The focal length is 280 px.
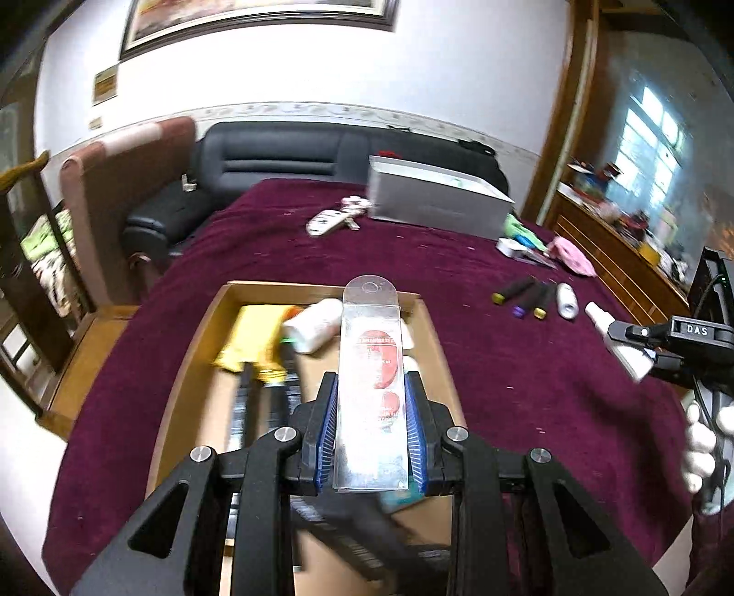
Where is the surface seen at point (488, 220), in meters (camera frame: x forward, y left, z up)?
(0.512, -0.243, 0.181)

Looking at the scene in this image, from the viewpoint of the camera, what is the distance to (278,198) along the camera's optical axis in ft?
1.73

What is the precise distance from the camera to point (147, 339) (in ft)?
0.71

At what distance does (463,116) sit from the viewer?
136.9 centimetres

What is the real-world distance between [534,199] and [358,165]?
3.688 feet

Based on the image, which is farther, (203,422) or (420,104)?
(420,104)

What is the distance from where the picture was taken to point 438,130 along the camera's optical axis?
1.43 meters

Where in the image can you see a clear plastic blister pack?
(373, 367)

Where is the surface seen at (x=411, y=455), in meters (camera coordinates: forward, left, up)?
(0.080, -0.014, -0.046)

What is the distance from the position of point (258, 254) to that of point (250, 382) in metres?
0.22

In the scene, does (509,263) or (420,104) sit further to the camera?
(420,104)

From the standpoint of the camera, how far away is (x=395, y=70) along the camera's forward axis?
3.850 feet

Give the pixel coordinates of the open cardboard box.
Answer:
[431, 330]

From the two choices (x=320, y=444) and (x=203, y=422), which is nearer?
(x=320, y=444)

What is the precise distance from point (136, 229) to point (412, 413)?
1326 millimetres

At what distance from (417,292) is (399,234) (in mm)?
160

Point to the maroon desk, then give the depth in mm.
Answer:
(528, 390), 260 mm

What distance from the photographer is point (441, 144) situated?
4.513 ft

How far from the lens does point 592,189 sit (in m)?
0.95

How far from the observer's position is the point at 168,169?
3.533 ft
